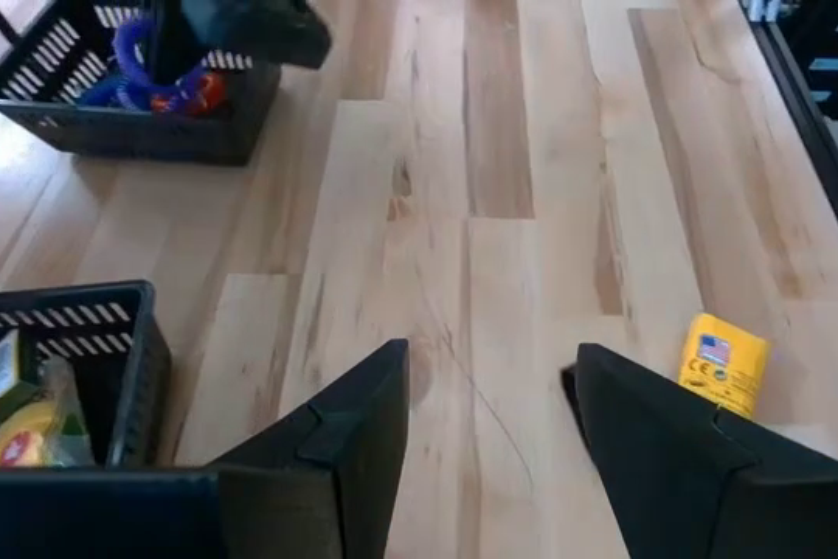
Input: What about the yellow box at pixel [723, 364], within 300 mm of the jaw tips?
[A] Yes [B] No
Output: A
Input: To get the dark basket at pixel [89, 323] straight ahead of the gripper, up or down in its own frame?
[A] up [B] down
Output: B
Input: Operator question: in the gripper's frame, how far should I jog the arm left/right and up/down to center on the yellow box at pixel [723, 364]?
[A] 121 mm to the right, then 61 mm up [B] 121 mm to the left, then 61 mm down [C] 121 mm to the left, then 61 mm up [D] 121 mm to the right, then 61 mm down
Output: D
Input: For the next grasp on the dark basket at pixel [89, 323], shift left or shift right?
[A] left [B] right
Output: A
